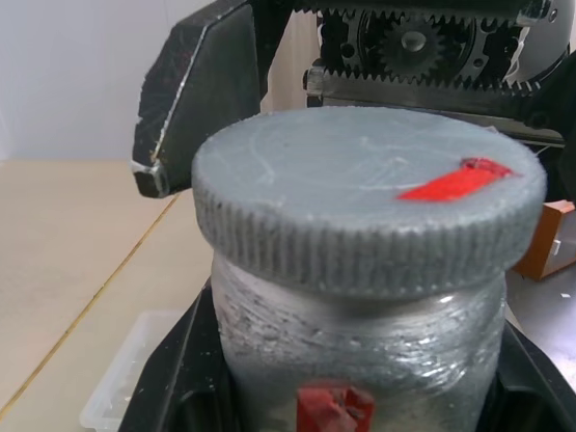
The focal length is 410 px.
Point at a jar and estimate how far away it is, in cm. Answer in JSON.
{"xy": [345, 243], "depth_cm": 4.8}
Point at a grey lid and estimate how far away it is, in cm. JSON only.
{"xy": [390, 244], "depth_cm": 4.8}
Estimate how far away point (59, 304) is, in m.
0.383
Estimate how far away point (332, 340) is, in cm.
5.2
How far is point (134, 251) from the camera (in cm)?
46.5
